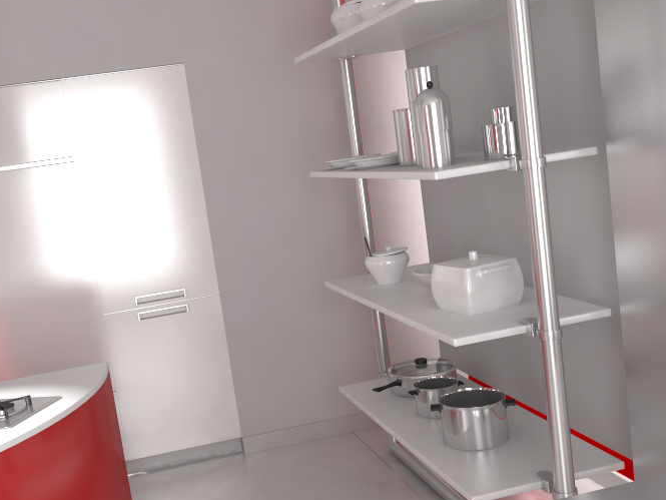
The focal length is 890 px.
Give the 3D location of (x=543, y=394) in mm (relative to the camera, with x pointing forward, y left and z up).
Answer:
(3486, -813, -560)

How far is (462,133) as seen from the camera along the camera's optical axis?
382cm

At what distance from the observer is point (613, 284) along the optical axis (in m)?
2.91

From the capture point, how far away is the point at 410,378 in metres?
3.87

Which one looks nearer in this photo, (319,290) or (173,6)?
(173,6)

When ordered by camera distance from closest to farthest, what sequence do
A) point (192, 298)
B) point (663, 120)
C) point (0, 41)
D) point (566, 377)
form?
point (663, 120), point (566, 377), point (0, 41), point (192, 298)

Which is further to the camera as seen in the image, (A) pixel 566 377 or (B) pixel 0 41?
(B) pixel 0 41

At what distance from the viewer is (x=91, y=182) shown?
4312mm

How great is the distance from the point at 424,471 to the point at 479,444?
86cm

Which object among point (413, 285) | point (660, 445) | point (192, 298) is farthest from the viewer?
point (192, 298)

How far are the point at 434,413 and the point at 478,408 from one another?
44 cm

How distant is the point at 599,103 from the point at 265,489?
2331mm

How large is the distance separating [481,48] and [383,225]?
142cm

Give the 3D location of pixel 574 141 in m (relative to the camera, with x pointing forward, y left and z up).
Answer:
(3.00, -0.79, 0.35)

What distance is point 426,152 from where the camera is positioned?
2.88 meters

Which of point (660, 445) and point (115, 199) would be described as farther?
point (115, 199)

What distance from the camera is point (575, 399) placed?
3254mm

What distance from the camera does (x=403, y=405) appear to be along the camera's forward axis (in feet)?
12.4

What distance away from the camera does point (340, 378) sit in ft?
15.6

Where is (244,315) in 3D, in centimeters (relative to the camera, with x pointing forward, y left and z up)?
(458, 46, -34)

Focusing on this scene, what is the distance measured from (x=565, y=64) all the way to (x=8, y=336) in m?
2.86

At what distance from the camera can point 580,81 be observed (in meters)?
2.91

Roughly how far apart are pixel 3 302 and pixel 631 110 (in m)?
3.03
